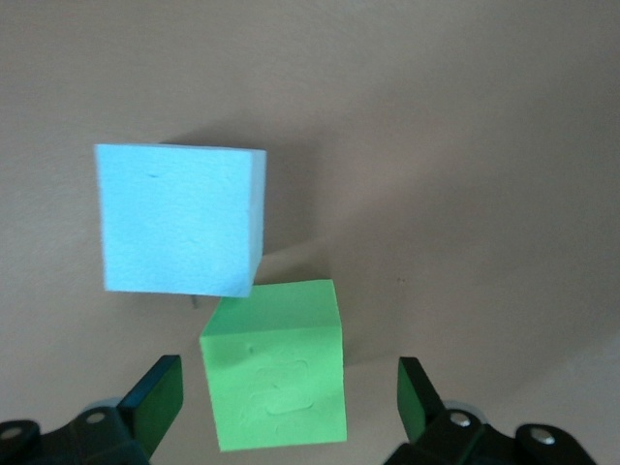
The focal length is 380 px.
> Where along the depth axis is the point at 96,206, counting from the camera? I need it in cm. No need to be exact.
~20 centimeters.
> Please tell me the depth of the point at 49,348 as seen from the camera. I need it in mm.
~222 millimeters.
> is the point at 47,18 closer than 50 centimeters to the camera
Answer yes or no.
Yes.
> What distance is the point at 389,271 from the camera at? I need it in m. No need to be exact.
~0.22 meters.
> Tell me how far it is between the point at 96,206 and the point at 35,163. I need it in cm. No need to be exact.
~4 centimeters.
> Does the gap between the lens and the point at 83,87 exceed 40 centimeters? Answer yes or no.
No.
